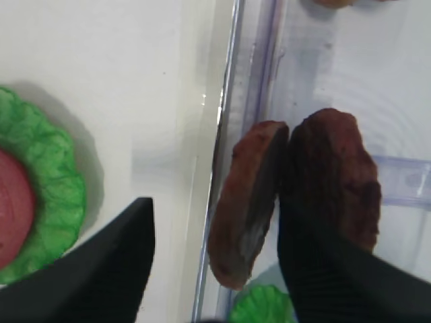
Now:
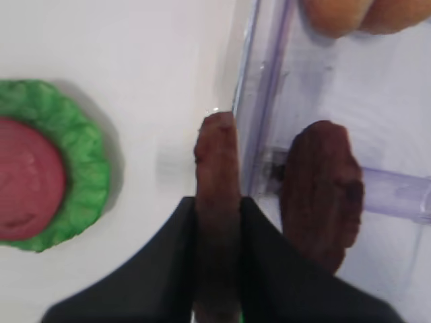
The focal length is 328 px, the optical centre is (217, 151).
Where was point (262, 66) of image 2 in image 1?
[253, 48]
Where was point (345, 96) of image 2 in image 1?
[350, 76]
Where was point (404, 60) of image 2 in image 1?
[416, 28]
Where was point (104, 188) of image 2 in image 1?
[81, 206]
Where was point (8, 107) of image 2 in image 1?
out of view
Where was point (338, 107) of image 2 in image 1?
[342, 89]
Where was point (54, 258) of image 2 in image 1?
hidden
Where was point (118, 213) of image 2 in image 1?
hidden
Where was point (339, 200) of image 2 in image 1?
[354, 208]
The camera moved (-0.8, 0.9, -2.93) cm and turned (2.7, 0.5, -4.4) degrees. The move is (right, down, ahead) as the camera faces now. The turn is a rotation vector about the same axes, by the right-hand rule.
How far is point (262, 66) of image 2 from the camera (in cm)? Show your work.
Same point in image 1: (253, 48)
Lens distortion: small
Without the rotation = (253, 48) rotated by (-2.7, -0.5, 4.4) degrees = (257, 68)
Disparity in x = 257 - 262 = -5 px, too small to triangulate
Depth ≈ 23.8 cm
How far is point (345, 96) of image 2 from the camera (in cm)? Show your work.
Same point in image 1: (350, 76)
Lens distortion: small
Without the rotation = (350, 76) rotated by (-2.7, -0.5, 4.4) degrees = (350, 102)
Disparity in y = 102 - 96 = 6 px, too small to triangulate
Depth ≈ 24.4 cm
